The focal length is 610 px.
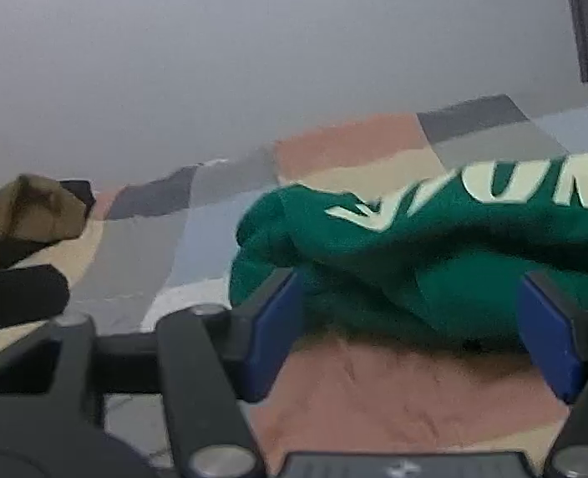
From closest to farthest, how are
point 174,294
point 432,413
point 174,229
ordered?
point 432,413 < point 174,294 < point 174,229

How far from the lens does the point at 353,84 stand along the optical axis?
1977 millimetres

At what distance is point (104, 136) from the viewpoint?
200.5 cm

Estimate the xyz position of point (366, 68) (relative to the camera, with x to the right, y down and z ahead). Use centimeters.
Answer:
(23.1, -55.2, 195.7)

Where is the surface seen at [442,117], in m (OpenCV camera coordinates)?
(0.237, -0.194, 0.962)

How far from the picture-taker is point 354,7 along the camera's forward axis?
187.4 cm

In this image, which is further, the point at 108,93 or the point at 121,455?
the point at 108,93

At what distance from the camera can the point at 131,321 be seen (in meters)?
0.667

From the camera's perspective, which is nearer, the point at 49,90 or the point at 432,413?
the point at 432,413

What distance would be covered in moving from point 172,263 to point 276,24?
51.31 inches

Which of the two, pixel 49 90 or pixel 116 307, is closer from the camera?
pixel 116 307

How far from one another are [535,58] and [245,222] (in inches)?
67.14

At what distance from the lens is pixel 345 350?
20.32 inches

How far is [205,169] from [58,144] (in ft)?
3.815

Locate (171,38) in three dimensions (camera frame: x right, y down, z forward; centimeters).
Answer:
(-40.5, -62.3, 188.6)

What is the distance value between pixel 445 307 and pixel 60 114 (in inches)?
72.23

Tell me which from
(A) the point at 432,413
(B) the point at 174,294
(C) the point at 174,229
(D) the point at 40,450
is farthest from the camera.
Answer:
(C) the point at 174,229

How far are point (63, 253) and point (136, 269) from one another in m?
0.199

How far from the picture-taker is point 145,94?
6.417ft

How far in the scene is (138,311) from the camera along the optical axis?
2.256 feet

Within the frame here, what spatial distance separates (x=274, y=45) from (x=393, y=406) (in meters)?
1.650

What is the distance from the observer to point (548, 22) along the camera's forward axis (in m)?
1.897

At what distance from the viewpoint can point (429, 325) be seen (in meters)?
0.457
